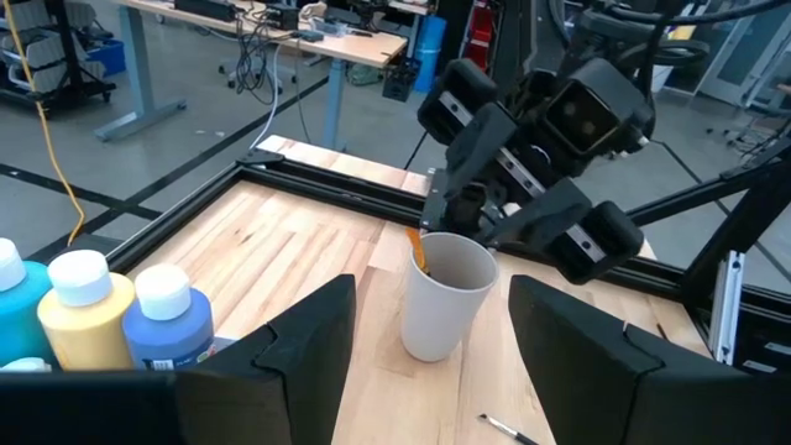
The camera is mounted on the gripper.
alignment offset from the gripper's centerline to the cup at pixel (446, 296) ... Right: 3.0cm, down: 11.7cm.
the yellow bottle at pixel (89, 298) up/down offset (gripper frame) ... Down: 6.5cm.
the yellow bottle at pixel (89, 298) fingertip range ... 23.0cm.
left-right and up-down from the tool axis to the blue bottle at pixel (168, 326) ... Left: 14.8cm, down: 8.2cm.
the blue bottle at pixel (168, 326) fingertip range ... 20.0cm.
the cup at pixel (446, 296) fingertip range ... 23.7cm.
